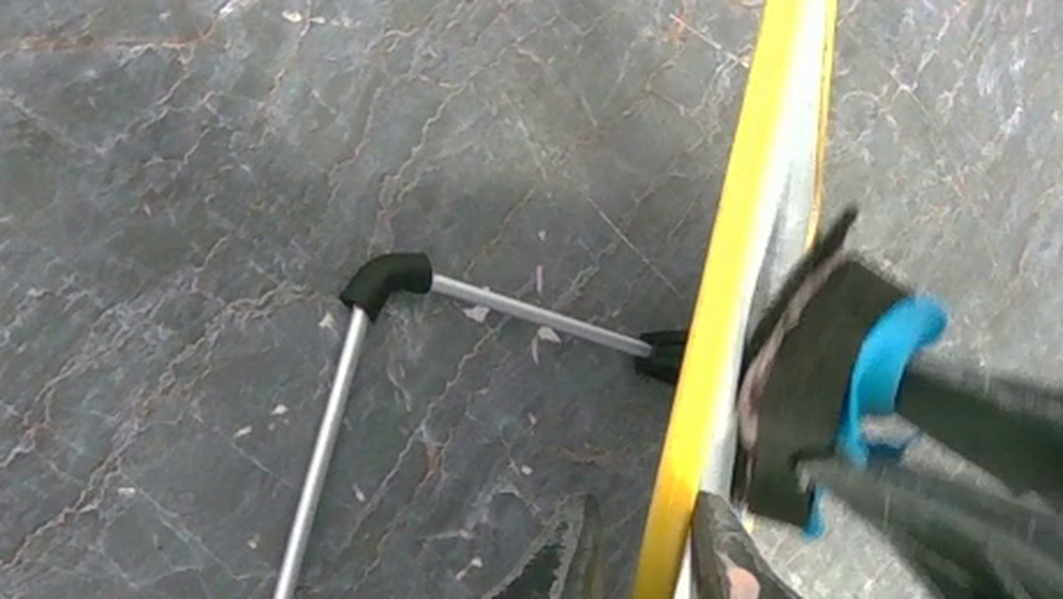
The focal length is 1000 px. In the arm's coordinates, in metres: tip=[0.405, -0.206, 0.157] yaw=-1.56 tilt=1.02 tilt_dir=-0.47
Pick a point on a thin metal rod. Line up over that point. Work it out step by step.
Thin metal rod: at (357, 320)
Where the gripper would land: (315, 447)
Gap right in the image ≈ 0.011 m
Gap up in the image ≈ 0.034 m
Image right, in the arm's axes = (cos(yaw), sin(yaw)) = (cos(-1.56), sin(-1.56)) = (0.011, -1.000)
Image up, in the arm's axes = (-sin(yaw), cos(yaw)) = (1.000, 0.011)
Move = gap right × image right + gap up × image up = 0.011 × (0.011, -1.000) + 0.034 × (1.000, 0.011) = (0.034, -0.011) m
New position = tip + move = (0.405, -0.206) + (0.034, -0.011) = (0.439, -0.217) m
Length of the move = √(0.034² + (-0.011)²) = 0.036 m
Already lined up (within 0.02 m)? 0.036 ≥ 0.02, so no
